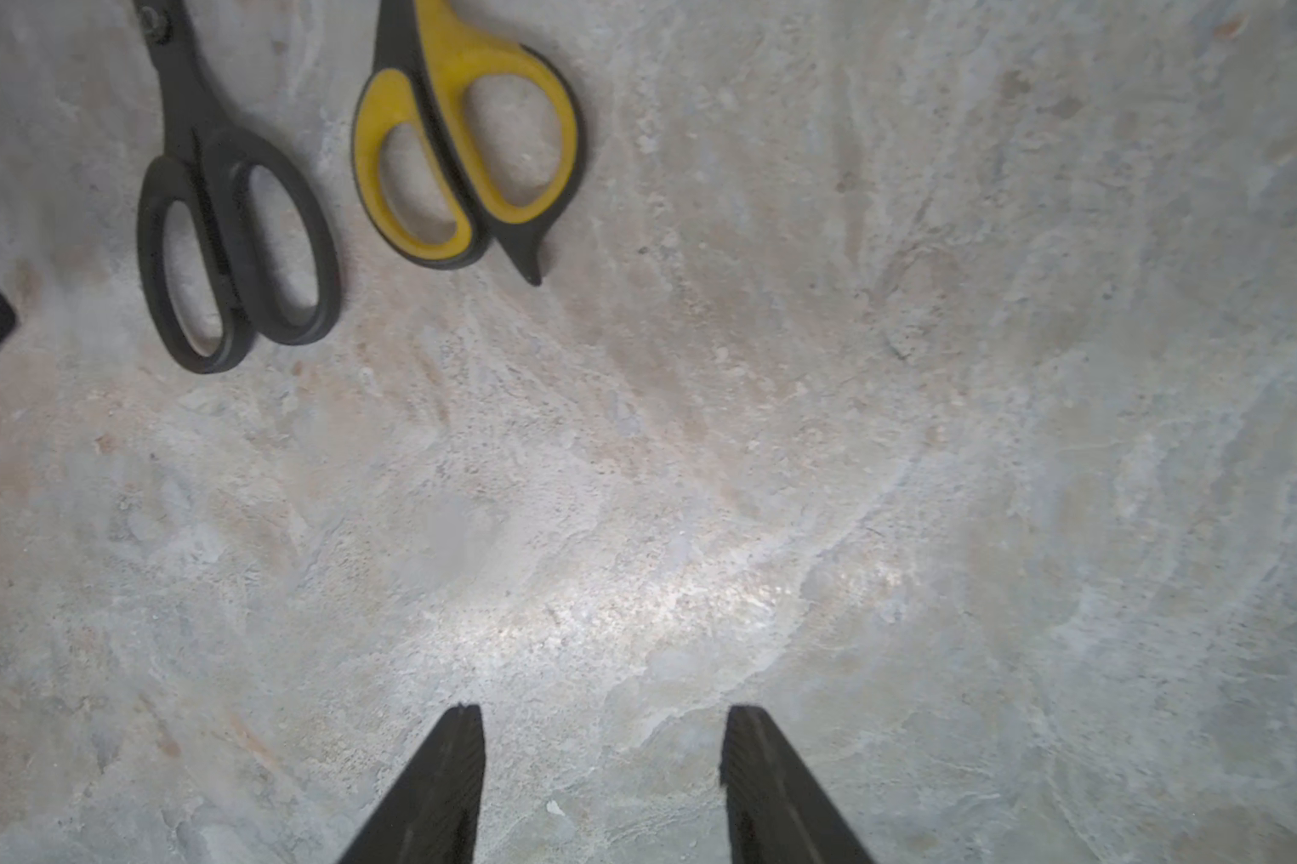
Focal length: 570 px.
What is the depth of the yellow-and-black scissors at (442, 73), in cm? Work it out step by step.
True size: about 5.5 cm
Edges: (373, 72), (560, 76)
Apparent size = sqrt((560 - 373)^2 + (76 - 72)^2) = 187 px
Distance = focal length * true size / apparent size = 570 * 5.5 / 187 = 16.8 cm
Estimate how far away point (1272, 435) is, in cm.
14.4
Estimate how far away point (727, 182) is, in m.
0.159
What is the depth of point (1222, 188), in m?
0.137
